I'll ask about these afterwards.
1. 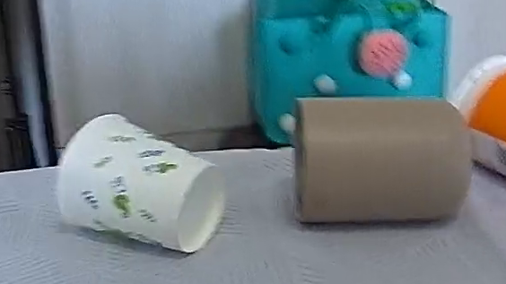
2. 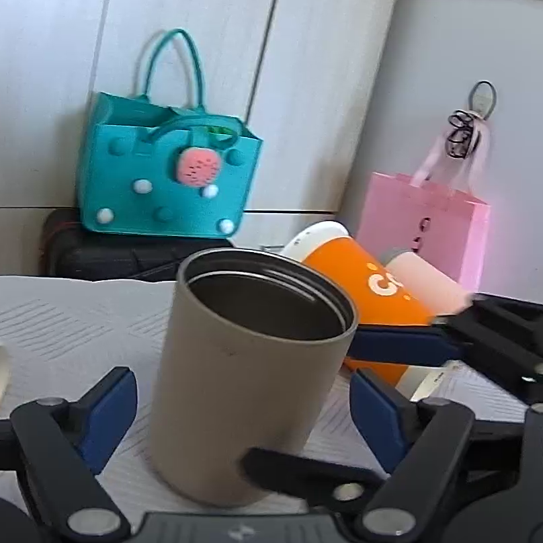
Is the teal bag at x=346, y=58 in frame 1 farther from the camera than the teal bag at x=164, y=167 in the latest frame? Yes.
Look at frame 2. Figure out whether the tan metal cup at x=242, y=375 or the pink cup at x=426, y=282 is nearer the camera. tan metal cup
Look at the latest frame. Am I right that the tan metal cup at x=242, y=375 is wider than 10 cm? No.
